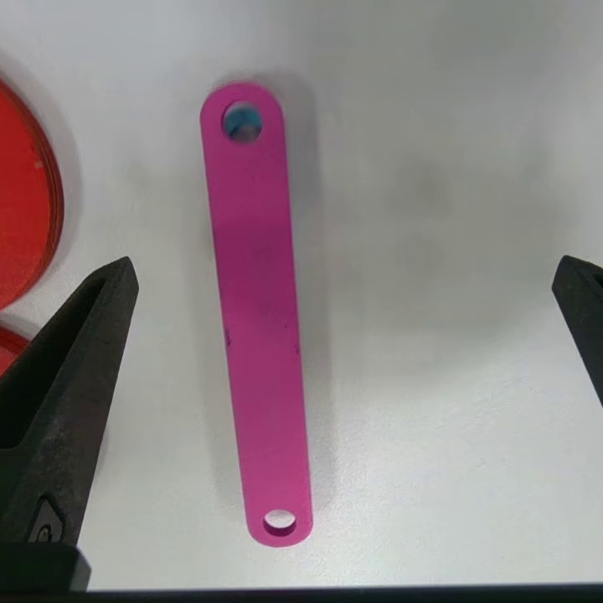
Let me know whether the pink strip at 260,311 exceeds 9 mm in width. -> Yes.
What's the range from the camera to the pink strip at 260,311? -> ~142 mm.
